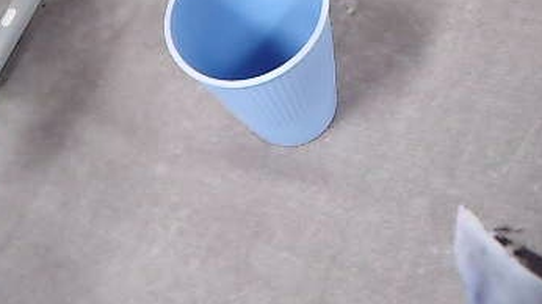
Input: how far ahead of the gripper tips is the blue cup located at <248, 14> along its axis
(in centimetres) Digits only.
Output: 27.5
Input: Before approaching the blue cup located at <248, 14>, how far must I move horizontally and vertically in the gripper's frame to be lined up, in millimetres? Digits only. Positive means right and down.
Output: 16, 26
